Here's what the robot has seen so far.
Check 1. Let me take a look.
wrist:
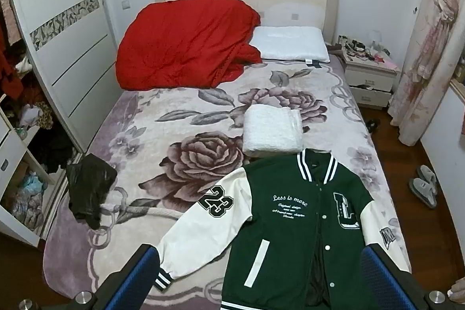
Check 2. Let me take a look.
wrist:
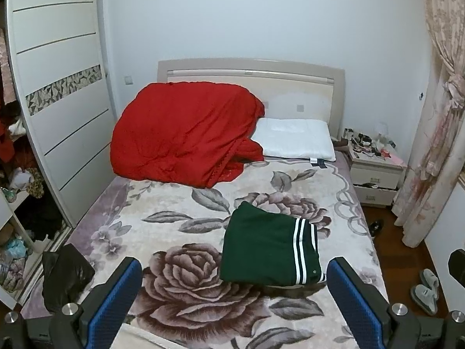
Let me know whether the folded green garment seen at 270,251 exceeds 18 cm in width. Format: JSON {"answer": true}
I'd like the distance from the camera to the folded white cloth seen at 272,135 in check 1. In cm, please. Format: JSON {"answer_cm": 94.5}
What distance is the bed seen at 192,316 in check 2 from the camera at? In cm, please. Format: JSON {"answer_cm": 70.1}
